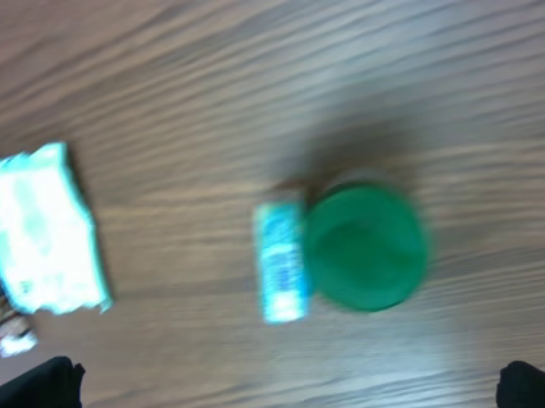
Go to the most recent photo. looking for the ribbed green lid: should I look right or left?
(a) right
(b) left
a
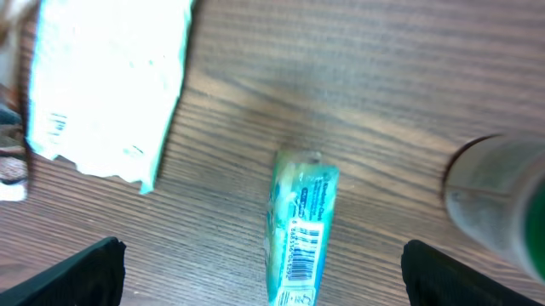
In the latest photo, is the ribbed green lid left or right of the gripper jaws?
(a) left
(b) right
b
